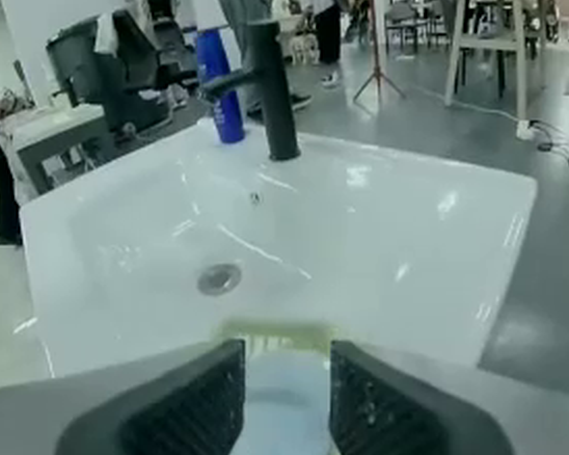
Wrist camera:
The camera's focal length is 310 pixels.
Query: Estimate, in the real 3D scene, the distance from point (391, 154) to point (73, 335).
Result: About 38.4 centimeters
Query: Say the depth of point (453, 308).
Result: About 20.3 centimeters
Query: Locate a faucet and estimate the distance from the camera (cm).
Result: (277, 123), 38.7 centimeters
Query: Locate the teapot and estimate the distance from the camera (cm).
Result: No teapot in view
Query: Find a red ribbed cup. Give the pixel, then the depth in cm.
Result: Red ribbed cup not found
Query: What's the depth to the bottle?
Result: About 47.4 centimeters
